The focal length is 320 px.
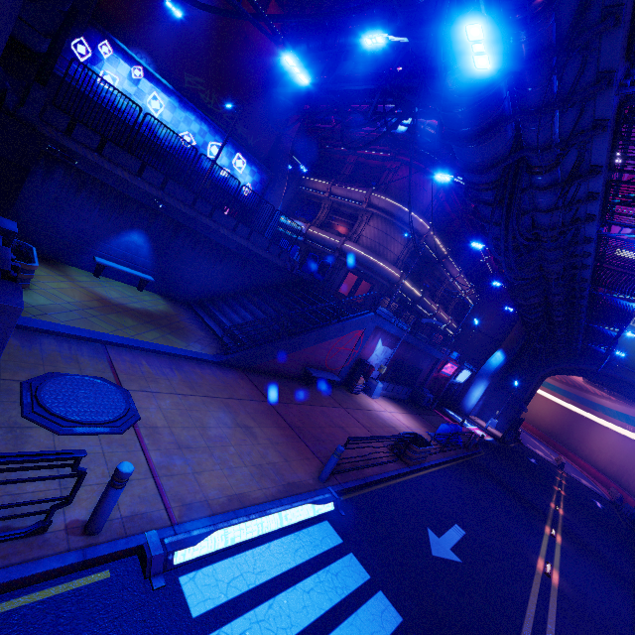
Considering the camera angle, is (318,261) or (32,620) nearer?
(32,620)

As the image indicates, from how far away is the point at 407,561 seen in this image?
7711 millimetres

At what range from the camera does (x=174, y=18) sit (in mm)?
17250

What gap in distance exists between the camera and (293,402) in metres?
12.6

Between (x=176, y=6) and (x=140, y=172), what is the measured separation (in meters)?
9.88

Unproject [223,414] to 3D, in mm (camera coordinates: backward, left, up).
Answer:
(-9062, 2676, -2761)

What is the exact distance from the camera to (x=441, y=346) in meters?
26.7

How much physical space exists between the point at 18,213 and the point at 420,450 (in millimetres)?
17645

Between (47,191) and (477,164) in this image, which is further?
(47,191)

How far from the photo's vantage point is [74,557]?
405cm

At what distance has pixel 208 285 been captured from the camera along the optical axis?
691 inches

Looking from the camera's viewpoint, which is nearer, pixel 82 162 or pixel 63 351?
pixel 63 351

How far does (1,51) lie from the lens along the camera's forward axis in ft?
13.8

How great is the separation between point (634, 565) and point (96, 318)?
94.7 feet

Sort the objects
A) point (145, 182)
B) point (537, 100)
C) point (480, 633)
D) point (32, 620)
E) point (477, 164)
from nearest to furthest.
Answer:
point (32, 620) → point (480, 633) → point (537, 100) → point (477, 164) → point (145, 182)

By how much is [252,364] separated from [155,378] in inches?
187

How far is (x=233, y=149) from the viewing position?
21453 mm

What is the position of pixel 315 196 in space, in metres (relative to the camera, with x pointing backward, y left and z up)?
(-32.31, 0.25, 12.27)

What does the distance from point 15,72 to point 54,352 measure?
16017 millimetres

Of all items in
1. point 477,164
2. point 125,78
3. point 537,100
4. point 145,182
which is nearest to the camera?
point 537,100

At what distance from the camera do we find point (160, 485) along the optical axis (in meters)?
5.72

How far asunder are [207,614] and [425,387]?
26.0 m

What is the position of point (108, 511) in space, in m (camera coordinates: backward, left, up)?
(-4.38, 2.88, -2.68)
